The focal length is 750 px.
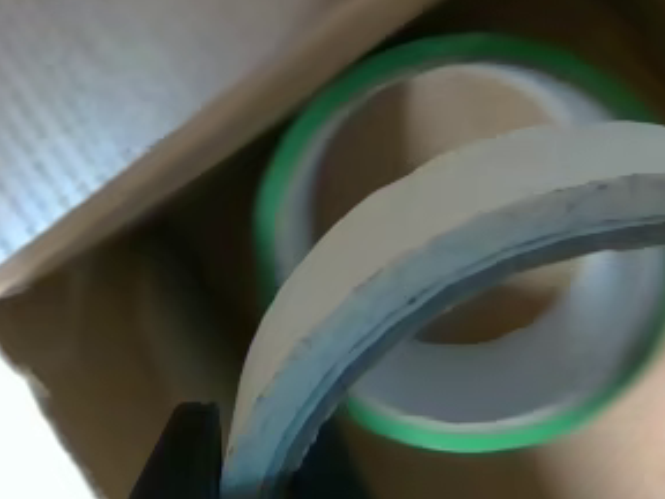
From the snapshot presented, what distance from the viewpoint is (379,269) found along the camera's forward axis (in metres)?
0.071

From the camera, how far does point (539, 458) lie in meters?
0.224

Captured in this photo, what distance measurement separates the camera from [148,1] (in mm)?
206

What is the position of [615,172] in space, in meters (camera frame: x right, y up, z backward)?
(0.026, 0.007, -0.072)

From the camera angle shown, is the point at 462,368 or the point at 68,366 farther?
the point at 462,368

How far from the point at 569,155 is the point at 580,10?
13.4 centimetres

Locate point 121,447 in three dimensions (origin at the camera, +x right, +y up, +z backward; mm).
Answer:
(-38, -35, -133)

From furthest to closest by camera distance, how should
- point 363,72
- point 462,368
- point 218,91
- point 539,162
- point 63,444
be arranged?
point 218,91 > point 462,368 > point 363,72 > point 63,444 > point 539,162

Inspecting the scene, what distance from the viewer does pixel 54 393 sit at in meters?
0.125

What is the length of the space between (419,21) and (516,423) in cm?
10.4

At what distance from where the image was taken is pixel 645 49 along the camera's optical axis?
19.8cm

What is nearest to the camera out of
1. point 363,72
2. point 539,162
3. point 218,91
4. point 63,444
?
point 539,162

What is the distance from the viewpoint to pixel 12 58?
0.699 feet

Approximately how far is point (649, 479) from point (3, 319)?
7.16 inches

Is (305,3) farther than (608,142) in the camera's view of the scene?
Yes

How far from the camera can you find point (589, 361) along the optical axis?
0.167m

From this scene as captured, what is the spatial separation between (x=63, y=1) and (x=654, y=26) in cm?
16.3

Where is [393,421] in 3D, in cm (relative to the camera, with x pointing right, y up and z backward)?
(1.3, -3.7, -16.7)

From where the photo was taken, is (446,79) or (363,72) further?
(446,79)

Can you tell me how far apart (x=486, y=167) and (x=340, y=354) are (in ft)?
0.093

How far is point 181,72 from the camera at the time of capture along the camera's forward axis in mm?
210

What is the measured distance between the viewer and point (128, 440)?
13.5 centimetres
